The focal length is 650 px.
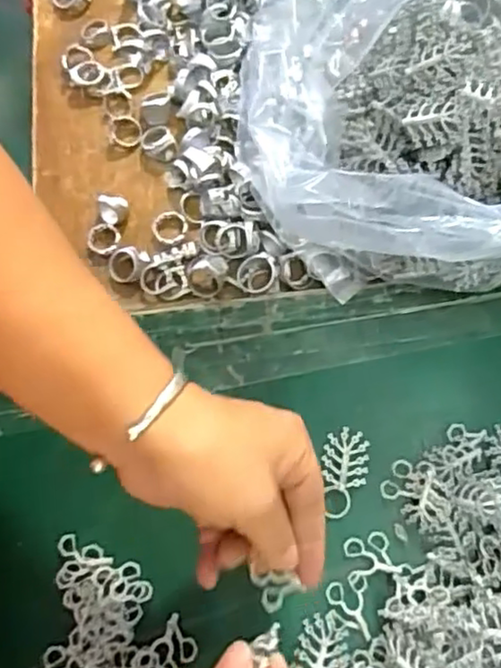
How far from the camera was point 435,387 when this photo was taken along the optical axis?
401 mm

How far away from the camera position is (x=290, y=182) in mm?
351

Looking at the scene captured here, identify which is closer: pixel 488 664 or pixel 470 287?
pixel 488 664

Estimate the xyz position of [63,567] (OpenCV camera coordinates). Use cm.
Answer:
(-10.9, 13.7, 40.5)

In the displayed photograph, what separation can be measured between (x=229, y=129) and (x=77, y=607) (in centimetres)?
32.7

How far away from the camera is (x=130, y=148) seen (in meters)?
0.488

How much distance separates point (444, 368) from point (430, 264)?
6.7 centimetres

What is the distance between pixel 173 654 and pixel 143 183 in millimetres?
311

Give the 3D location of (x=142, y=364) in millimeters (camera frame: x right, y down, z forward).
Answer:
(-46, 13, 288)

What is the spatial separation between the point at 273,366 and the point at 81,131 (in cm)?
24.1

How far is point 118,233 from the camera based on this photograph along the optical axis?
470 millimetres

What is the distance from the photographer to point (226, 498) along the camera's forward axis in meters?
0.286

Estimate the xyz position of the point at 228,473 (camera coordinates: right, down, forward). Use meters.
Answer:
(-0.009, 0.059, 0.284)

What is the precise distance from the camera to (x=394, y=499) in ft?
1.274

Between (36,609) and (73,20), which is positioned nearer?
(36,609)

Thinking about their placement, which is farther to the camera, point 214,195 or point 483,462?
point 214,195

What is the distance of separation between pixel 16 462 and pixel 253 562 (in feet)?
0.610

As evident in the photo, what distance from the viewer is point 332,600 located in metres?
0.383

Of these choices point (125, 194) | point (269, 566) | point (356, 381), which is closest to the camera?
point (269, 566)

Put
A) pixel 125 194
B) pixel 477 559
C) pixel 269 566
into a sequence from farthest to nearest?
pixel 125 194 → pixel 477 559 → pixel 269 566

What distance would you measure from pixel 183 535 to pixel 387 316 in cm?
18.5

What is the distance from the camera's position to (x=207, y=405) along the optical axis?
0.968 feet

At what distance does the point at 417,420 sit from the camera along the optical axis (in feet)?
1.305
